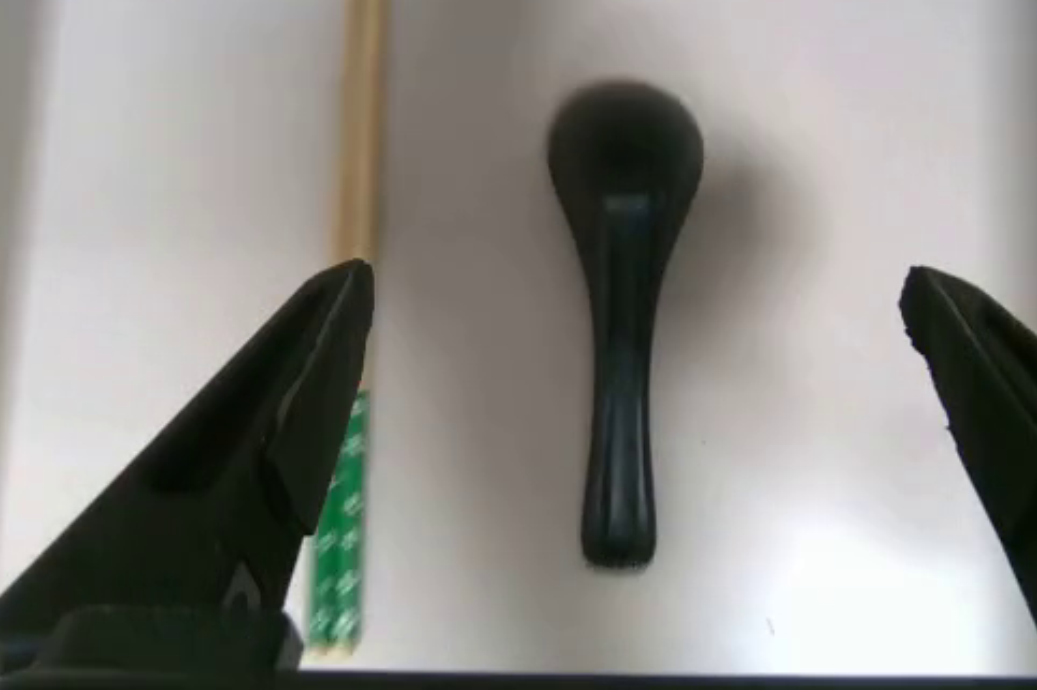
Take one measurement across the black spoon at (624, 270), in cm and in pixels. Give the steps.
Real size ≈ 13.9 cm
Endpoints: (624, 82), (624, 568)
Size in pixels = 568 - 82 = 486 px
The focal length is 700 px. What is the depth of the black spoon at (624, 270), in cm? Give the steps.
Depth = focal length · real size / size in pixels = 700 · 13.9 / 486 = 20.0 cm
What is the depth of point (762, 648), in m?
0.197
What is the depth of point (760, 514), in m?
0.201
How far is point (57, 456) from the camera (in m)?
0.203
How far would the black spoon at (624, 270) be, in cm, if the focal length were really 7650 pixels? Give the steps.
Depth = focal length · real size / size in pixels = 7650 · 13.9 / 486 = 218.8 cm
